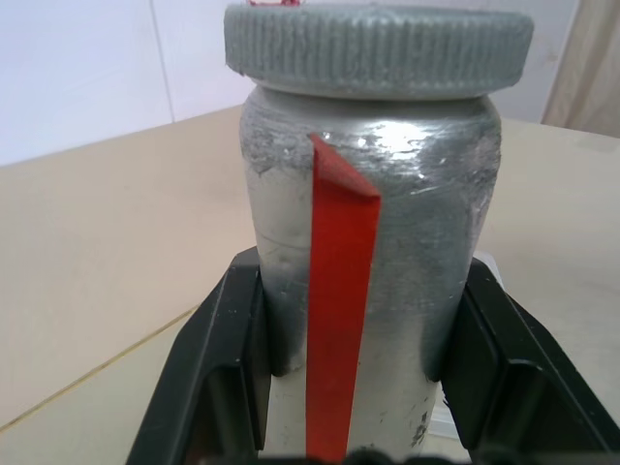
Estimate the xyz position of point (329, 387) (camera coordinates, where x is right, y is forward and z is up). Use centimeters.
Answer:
(0.4, 7.0, -2.8)

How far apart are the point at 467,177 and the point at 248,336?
4.2 centimetres

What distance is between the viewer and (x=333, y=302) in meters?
0.061

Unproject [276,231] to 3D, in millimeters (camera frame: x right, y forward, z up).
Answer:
(-6, 64, 1)

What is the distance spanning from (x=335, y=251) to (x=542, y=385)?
3.9 centimetres

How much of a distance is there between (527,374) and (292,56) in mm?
60

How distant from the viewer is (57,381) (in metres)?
0.228

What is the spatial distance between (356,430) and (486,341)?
36mm

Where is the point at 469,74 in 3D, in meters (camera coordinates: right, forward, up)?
(0.022, 0.053, 0.022)

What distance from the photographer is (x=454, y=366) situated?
0.246 ft

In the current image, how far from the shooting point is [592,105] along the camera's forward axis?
36.54 inches

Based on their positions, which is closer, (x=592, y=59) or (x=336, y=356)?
(x=336, y=356)

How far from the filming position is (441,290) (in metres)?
0.065

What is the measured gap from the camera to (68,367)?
235 mm

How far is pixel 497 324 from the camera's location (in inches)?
2.57

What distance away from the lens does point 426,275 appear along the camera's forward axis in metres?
0.062

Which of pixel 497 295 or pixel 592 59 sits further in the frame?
pixel 592 59

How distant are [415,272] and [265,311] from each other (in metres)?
0.030

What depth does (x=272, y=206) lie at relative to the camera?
0.063m
